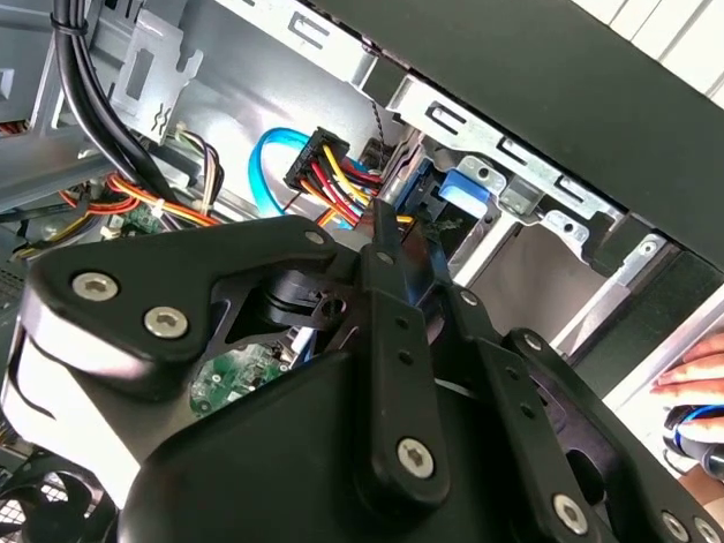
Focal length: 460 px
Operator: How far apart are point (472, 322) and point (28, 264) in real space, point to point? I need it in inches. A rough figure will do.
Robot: 13
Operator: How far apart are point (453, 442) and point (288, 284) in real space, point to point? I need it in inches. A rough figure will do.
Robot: 2
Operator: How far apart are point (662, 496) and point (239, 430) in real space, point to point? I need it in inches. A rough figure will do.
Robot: 3
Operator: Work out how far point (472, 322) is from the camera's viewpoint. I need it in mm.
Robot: 115
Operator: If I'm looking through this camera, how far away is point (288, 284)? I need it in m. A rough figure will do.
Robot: 0.11
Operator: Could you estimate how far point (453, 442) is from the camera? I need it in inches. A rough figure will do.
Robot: 3
